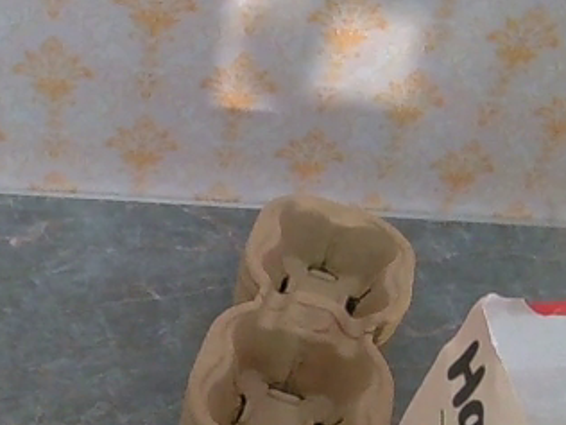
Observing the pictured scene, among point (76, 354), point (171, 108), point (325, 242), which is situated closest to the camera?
point (76, 354)

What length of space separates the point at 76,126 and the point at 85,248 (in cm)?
10.2

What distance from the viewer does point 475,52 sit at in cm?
57.8

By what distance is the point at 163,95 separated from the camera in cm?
55.6

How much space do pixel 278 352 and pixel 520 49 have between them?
32.8cm

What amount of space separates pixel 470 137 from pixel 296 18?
19.7 cm

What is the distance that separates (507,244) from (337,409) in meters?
0.301

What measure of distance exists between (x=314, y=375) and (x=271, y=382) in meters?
0.027

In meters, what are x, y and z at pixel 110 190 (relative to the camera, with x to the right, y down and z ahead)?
(-0.150, -0.019, 0.601)

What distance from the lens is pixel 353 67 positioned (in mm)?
568

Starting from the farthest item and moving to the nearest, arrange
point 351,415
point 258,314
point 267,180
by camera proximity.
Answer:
point 267,180, point 258,314, point 351,415

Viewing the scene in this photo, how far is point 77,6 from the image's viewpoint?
496 millimetres

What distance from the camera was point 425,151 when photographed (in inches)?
25.01

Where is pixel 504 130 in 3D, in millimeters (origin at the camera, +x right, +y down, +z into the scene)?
(188, -70, 634)

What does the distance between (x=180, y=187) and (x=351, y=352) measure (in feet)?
0.862

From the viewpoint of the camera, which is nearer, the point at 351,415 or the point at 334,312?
the point at 351,415

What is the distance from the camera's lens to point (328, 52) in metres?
0.556

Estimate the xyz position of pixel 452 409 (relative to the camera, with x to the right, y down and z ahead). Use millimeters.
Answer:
(47, 55, 199)

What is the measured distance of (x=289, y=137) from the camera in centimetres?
60.1

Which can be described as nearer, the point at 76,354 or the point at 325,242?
the point at 76,354

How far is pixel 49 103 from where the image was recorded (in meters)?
0.541

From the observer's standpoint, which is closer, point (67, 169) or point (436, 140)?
point (67, 169)

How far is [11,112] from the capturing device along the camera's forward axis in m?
0.540
